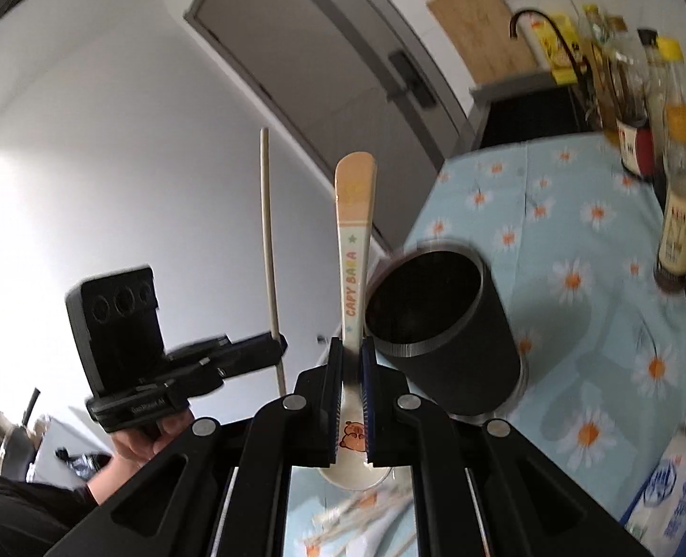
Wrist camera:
What is the Euclidean distance between the spot at pixel (352, 296) and the spot at pixel (570, 181)? (in mm)
=> 480
How far away does the spot at pixel (150, 224) sit from the point where this was shot? (in mm)
=> 1101
Quick one: depth of the spot at pixel (279, 209)? (in mm)
=> 1562
